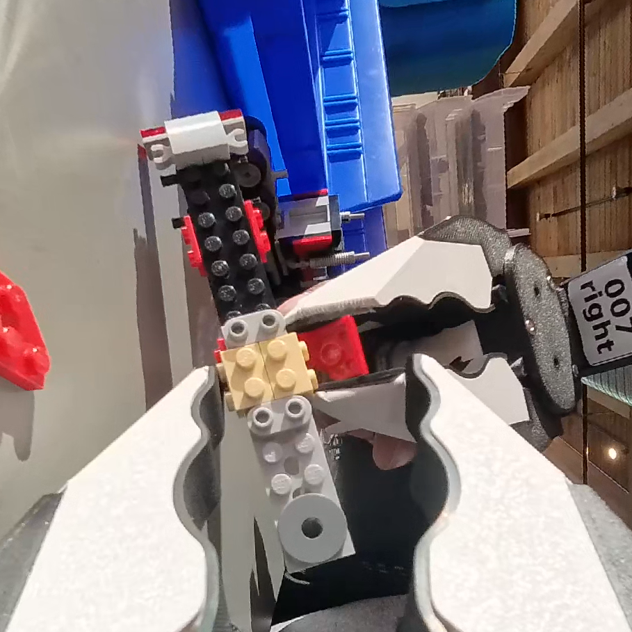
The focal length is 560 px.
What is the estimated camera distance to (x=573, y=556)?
0.074m

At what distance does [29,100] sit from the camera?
12.8 cm

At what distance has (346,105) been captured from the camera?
1.536 feet

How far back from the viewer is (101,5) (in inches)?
7.07

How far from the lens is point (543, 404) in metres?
0.220

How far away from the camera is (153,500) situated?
3.40 inches

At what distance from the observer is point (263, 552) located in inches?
11.05

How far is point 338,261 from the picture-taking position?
1.197ft

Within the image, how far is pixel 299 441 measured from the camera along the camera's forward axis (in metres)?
0.131

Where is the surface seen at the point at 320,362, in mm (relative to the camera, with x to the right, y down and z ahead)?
(2, 15, 155)
